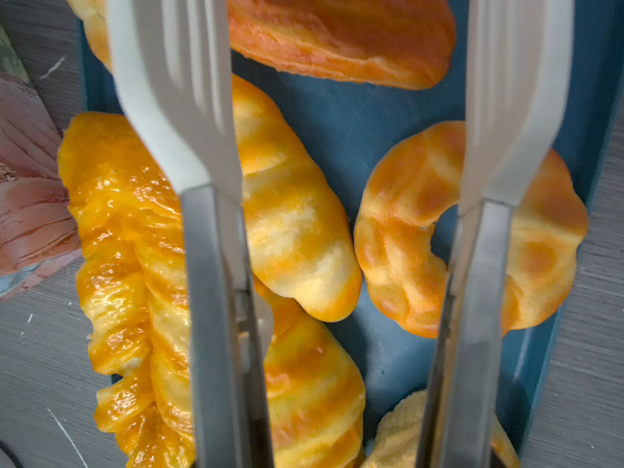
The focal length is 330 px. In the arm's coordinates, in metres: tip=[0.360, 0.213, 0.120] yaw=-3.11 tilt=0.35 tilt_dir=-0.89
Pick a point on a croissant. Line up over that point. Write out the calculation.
Croissant: pixel (286, 212)
Where the gripper would land: (375, 303)
Error right in the picture: about -0.040 m
Error up in the picture: about 0.043 m
Picture right, in the arm's axes = (cos(yaw), sin(yaw)) = (cos(-3.11), sin(-3.11)) = (-1.000, -0.032)
Picture up, in the arm's axes = (-sin(yaw), cos(yaw)) = (0.032, -1.000)
Move = error right * picture right + error up * picture up = -0.040 * (-1.000, -0.032) + 0.043 * (0.032, -1.000) = (0.041, -0.042) m
Goal = tip + move = (0.360, 0.213) + (0.041, -0.042) = (0.401, 0.171) m
Distance to move = sqrt(0.041^2 + (-0.042)^2) = 0.059 m
Lined up already (within 0.02 m)? 0.059 >= 0.02, so no
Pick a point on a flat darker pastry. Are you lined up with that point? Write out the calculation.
Flat darker pastry: pixel (336, 4)
Where the gripper would land: (375, 303)
Error right in the picture: about -0.015 m
Error up in the picture: about 0.122 m
Picture right, in the arm's axes = (cos(yaw), sin(yaw)) = (cos(-3.11), sin(-3.11)) = (-1.000, -0.032)
Picture up, in the arm's axes = (-sin(yaw), cos(yaw)) = (0.032, -1.000)
Move = error right * picture right + error up * picture up = -0.015 * (-1.000, -0.032) + 0.122 * (0.032, -1.000) = (0.019, -0.122) m
Goal = tip + move = (0.360, 0.213) + (0.019, -0.122) = (0.379, 0.091) m
Distance to move = sqrt(0.019^2 + (-0.122)^2) = 0.123 m
Lined up (within 0.02 m)? 0.123 >= 0.02, so no
